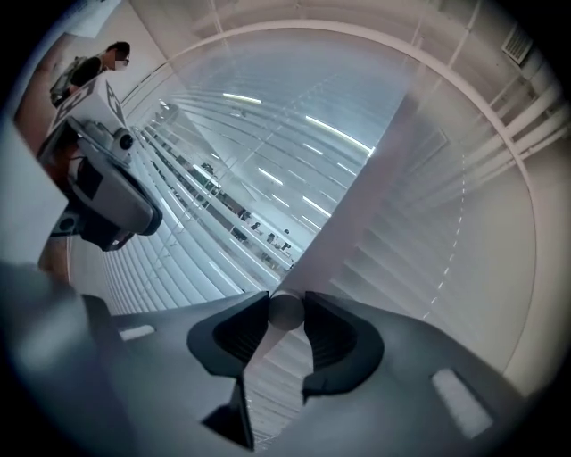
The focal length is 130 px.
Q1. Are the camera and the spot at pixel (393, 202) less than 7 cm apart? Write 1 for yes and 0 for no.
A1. 0

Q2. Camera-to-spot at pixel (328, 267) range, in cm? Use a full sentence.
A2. The estimated depth of the spot at pixel (328, 267) from the camera is 10.4 cm.

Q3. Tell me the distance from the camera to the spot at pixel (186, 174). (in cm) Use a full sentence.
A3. From where the picture was taken, the spot at pixel (186, 174) is about 19.9 cm away.

